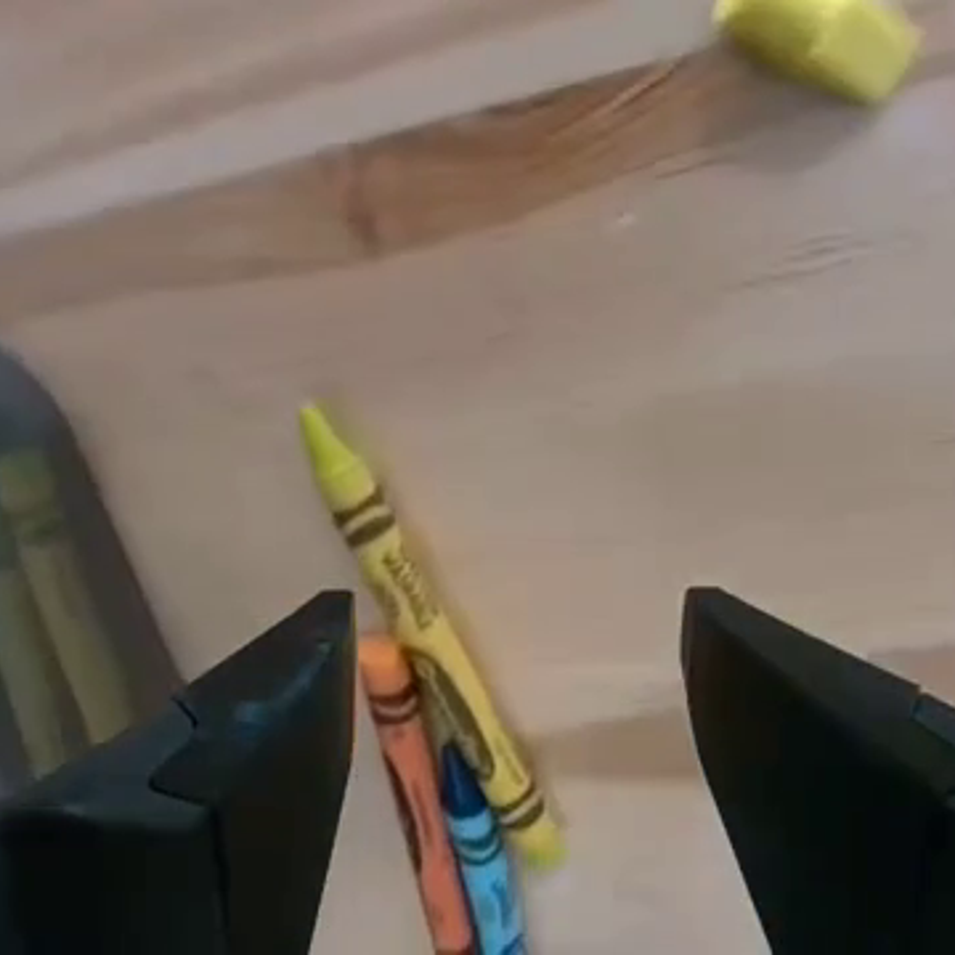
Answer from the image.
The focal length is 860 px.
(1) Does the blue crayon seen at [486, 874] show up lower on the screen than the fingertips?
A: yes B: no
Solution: A: yes
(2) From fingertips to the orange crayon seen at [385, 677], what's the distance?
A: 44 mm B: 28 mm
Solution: A: 44 mm
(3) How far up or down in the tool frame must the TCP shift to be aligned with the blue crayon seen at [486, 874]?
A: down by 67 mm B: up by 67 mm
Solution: A: down by 67 mm
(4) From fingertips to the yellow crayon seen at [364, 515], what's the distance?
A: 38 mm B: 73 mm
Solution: A: 38 mm
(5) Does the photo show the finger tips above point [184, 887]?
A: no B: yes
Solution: B: yes
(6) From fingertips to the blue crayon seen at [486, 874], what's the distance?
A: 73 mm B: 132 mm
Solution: A: 73 mm
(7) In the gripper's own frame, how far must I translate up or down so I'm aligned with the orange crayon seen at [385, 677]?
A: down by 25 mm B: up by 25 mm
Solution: A: down by 25 mm
